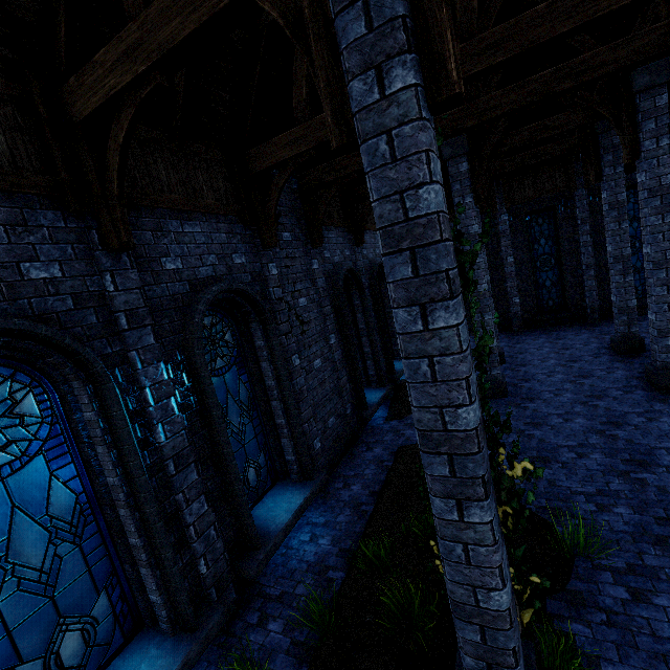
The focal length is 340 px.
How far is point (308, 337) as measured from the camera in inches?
306

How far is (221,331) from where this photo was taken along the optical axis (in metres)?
5.98

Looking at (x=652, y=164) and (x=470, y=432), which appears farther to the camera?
(x=652, y=164)

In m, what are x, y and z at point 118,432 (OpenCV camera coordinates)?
(-2.38, 1.08, 3.68)

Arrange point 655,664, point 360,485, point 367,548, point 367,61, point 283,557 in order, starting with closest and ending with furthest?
point 367,61, point 655,664, point 367,548, point 283,557, point 360,485

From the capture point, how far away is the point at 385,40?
2119mm

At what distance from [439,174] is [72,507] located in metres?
4.95

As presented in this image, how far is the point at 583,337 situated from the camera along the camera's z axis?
13359 mm

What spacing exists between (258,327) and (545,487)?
5921mm

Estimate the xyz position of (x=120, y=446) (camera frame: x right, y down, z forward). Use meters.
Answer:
(-2.37, 1.24, 3.71)

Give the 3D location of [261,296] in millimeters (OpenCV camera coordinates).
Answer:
(-1423, -737, 6457)

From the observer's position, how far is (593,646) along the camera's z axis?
3.58m

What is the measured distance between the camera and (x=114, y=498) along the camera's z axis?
151 inches

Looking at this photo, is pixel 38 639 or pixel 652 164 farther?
pixel 652 164

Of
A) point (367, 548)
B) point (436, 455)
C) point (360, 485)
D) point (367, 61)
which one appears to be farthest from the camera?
point (360, 485)

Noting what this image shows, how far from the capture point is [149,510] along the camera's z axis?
3824 millimetres

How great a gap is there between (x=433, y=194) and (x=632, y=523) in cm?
584

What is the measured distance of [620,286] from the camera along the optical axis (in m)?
10.5

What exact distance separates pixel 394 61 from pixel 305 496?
6.39 metres

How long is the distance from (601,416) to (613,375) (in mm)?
2703

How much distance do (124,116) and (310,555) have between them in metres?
6.59

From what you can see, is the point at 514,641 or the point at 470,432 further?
the point at 514,641

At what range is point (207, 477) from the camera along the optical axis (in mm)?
4859
